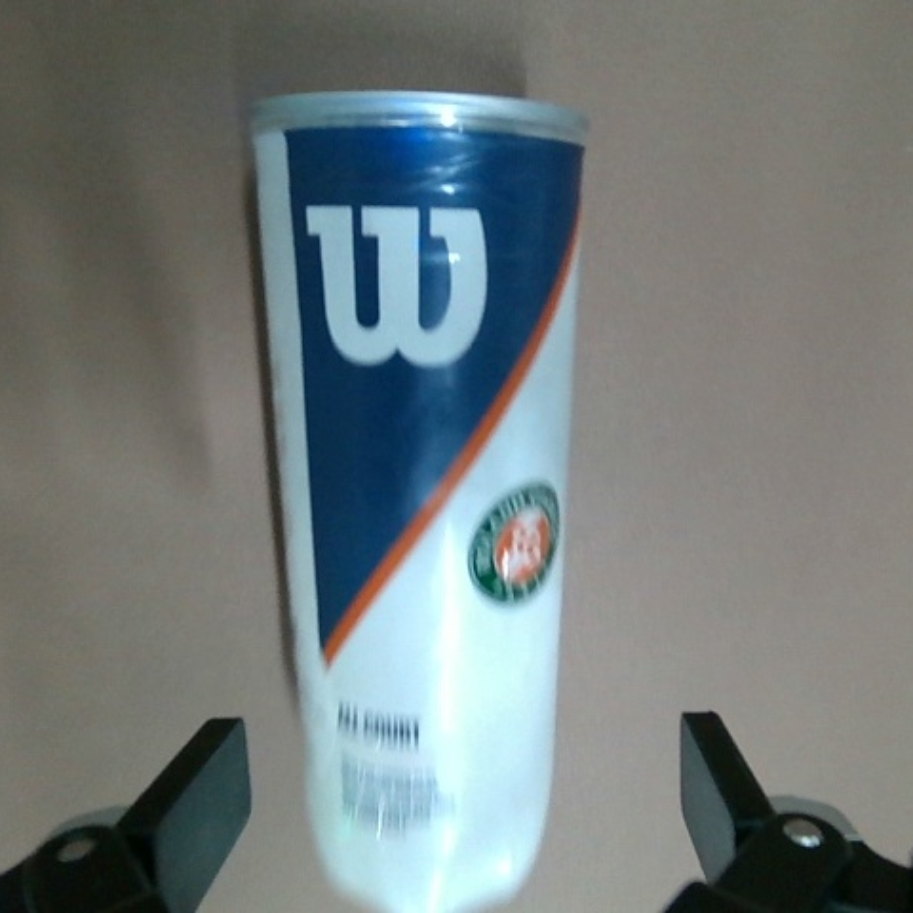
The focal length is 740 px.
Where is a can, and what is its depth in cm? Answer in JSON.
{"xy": [419, 210], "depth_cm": 15.0}
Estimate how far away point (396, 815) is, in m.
0.194
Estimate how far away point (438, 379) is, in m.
0.162
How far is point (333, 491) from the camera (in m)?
0.173
